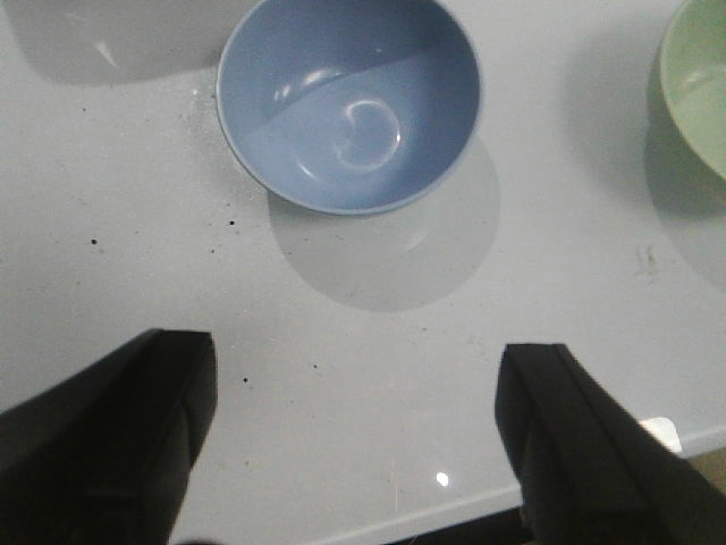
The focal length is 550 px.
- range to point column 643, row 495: 2.8 inches
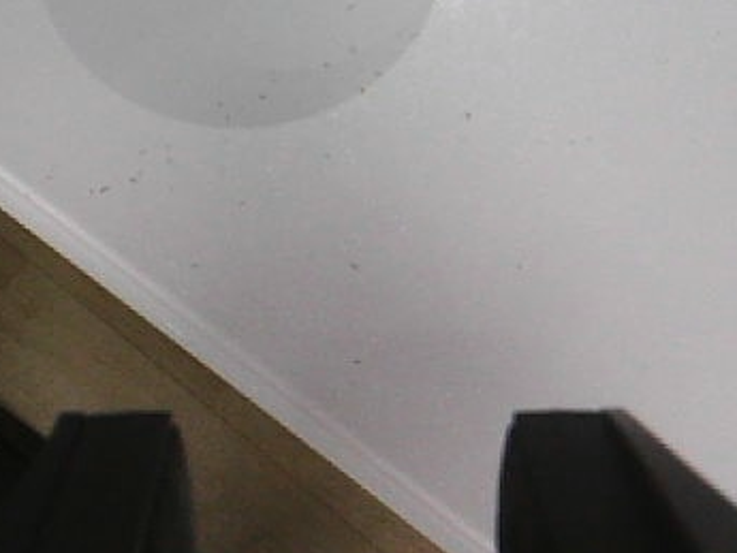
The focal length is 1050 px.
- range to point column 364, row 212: 12.8 inches
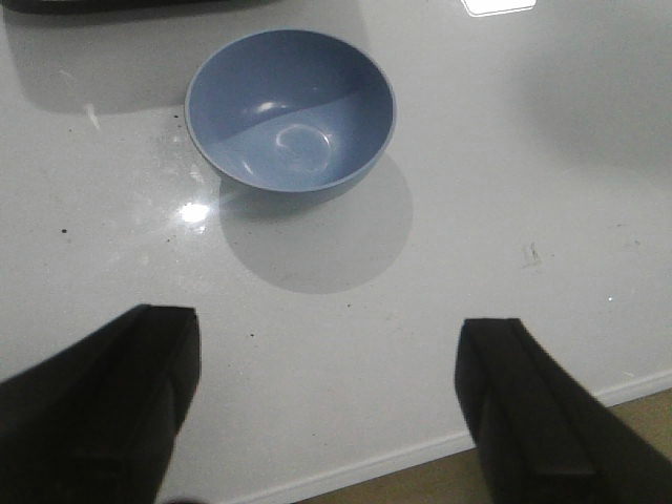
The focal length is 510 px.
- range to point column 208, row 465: 11.1 inches
